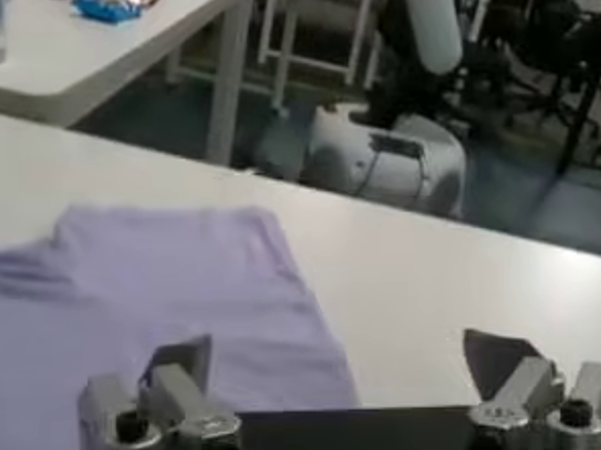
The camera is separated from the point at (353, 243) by 20.4 inches.
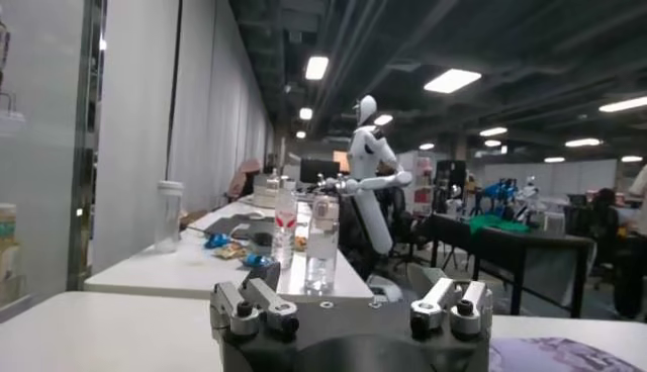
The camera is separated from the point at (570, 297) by 90.9 inches.
